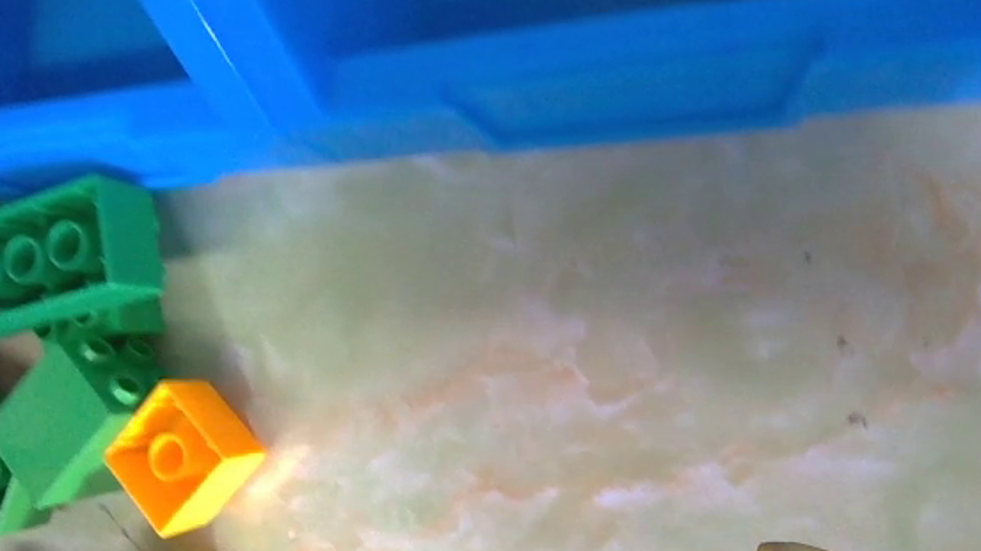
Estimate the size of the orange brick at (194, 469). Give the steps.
Actual size ≈ 3.7 cm
Edge pixels: (137, 413), (227, 502)
Size in pixels = √((227 - 137)² + (502 - 413)²) = 127 px
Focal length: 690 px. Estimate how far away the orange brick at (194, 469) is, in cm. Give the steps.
Depth = focal length · actual size / size in pixels = 690 · 3.7 / 127 = 20.1 cm
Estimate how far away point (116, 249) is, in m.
0.184
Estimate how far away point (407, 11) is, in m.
0.196
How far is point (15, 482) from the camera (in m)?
0.211
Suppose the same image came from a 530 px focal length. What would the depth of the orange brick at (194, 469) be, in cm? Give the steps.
Depth = focal length · actual size / size in pixels = 530 · 3.7 / 127 = 15.4 cm
